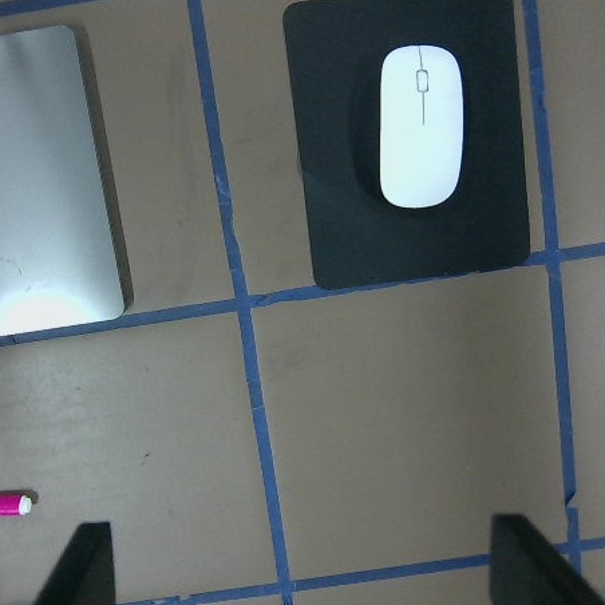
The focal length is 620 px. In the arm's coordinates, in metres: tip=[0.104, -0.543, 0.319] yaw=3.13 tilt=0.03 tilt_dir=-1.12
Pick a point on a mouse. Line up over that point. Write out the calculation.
Mouse: at (419, 74)
Spot straight below the gripper: (274, 346)
Offset right in the image ≈ 0.105 m
Offset up in the image ≈ 0.194 m
Image right, in the arm's axes = (cos(yaw), sin(yaw)) = (cos(3.13), sin(3.13)) = (-1.000, 0.012)
Image up, in the arm's axes = (-sin(yaw), cos(yaw)) = (-0.012, -1.000)
Move = offset right × image right + offset up × image up = 0.105 × (-1.000, 0.012) + 0.194 × (-0.012, -1.000) = (-0.107, -0.193) m
New position = tip + move = (0.104, -0.543) + (-0.107, -0.193) = (-0.003, -0.736) m
Distance to move = √((-0.107)² + (-0.193)²) = 0.221 m
Lined up already (within 0.02 m)? 0.221 ≥ 0.02, so no
